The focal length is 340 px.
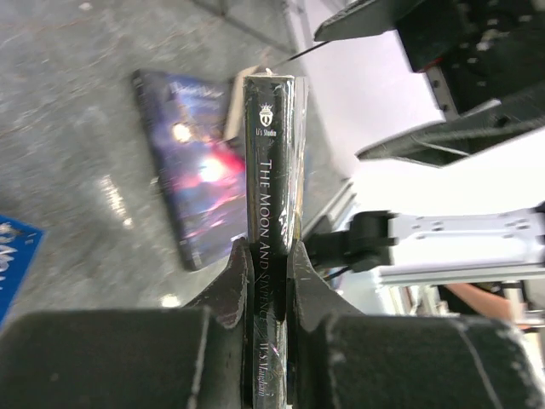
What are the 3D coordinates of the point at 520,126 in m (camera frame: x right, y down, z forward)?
(0.141, -0.046, 0.191)

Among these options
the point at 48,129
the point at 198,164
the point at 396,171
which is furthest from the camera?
the point at 396,171

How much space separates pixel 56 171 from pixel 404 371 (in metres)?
0.306

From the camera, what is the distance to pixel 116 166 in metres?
0.312

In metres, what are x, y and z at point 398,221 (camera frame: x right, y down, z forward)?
(0.186, 0.024, 0.512)

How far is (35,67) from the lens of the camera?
26.8 centimetres

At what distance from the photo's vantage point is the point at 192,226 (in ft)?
1.159

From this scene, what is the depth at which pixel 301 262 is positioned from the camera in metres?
0.112

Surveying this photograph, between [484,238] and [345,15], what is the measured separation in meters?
0.379

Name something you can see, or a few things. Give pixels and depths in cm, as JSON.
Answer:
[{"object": "galaxy book", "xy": [200, 170], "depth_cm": 37.7}]

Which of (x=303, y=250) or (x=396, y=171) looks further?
(x=396, y=171)

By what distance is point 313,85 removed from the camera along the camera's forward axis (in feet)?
2.592

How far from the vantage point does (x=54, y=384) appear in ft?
0.097

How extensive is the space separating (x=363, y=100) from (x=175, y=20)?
472 millimetres

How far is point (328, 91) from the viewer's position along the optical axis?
78.5 cm

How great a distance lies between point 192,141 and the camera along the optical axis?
0.375 m

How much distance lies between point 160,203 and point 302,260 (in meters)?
0.267
